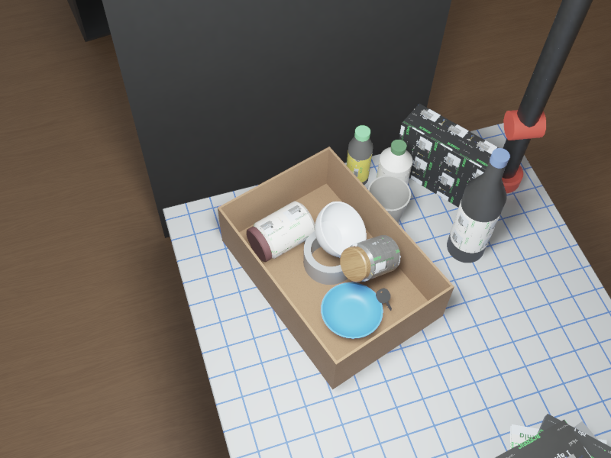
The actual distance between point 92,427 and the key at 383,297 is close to 1.0 m.
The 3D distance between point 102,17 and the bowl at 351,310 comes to 1.8 m.
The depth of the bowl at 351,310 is 1.4 m.
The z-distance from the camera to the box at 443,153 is 1.5 m.
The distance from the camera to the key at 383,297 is 1.4 m.
